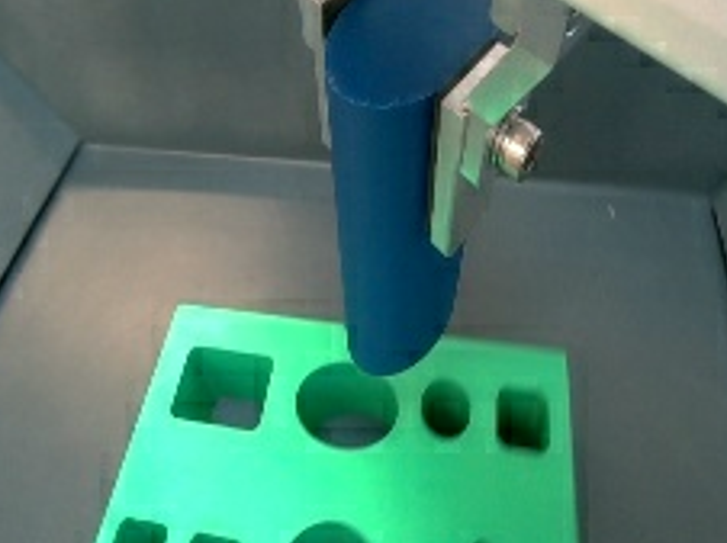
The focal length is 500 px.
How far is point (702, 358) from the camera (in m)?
0.323
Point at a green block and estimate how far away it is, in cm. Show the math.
Pixel: (230, 480)
Edges: (114, 494), (574, 494)
Size in pixels = 574 − 114 = 460 px
Actual size ≈ 23.1 cm
Distance = focal length × actual size ÷ size in pixels = 500 × 23.1 ÷ 460 = 25.1 cm
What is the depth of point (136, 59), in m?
0.408
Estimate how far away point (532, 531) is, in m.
0.235
